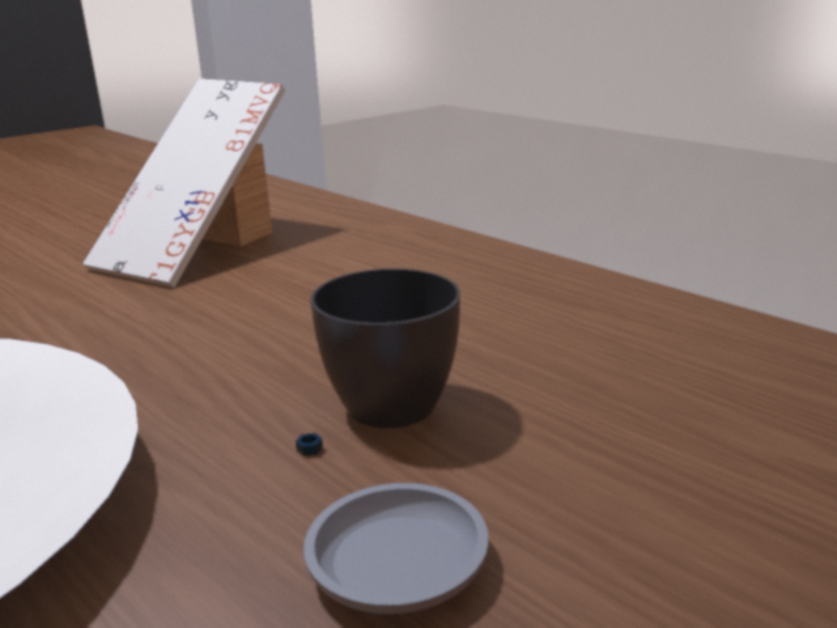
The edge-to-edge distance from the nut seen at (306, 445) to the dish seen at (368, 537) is 5 cm.
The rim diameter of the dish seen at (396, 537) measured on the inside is 5 cm.
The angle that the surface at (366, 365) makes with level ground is 83 deg.
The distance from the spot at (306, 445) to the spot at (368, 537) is 6 cm.
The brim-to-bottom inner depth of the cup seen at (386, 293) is 5 cm.
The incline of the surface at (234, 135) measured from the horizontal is 39 deg.
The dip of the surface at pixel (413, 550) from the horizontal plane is 0 deg.
